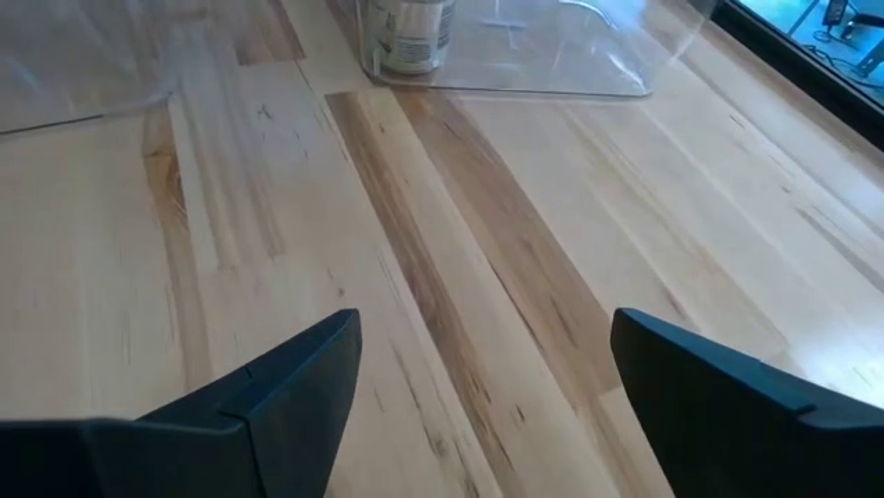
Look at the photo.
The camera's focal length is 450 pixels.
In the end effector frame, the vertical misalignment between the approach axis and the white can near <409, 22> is 91mm up.
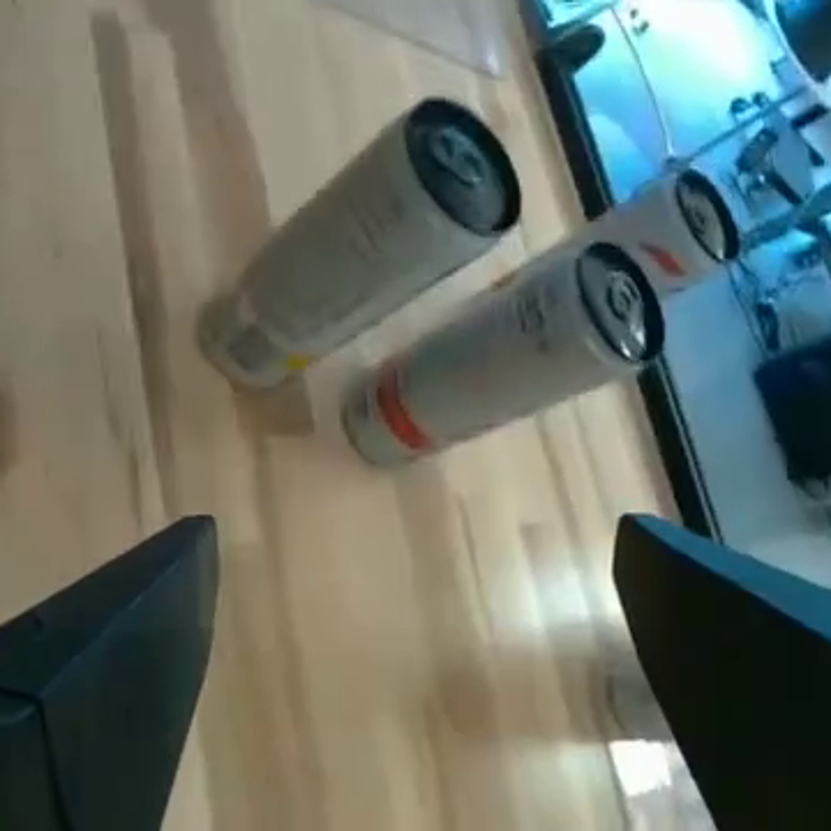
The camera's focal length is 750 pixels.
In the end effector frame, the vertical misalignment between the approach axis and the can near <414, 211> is 32mm up.
